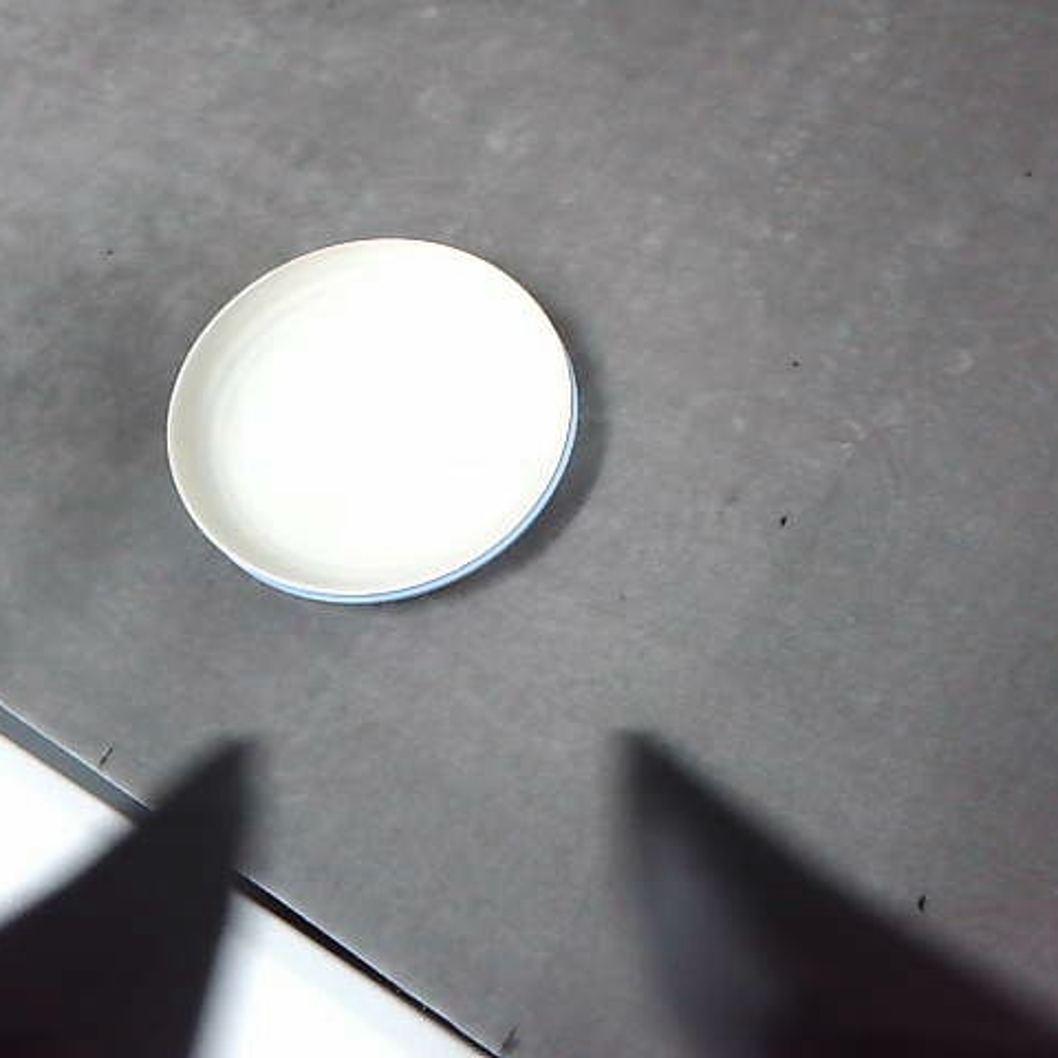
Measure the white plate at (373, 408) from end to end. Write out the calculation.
Real size ≈ 20.2 cm
Edges: (189, 512), (554, 330)
Size in pixels = √((554 - 189)² + (512 - 330)²) = 408 px
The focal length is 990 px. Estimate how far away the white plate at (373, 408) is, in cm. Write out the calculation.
Distance from the camera = focal length × real size / size in pixels = 990 × 20.2 / 408 = 49.0 cm
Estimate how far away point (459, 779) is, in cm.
42.5
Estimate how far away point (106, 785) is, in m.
0.459
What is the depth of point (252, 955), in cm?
41.0
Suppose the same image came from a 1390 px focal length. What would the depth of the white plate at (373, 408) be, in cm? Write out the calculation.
Distance from the camera = focal length × real size / size in pixels = 1390 × 20.2 / 408 = 68.8 cm
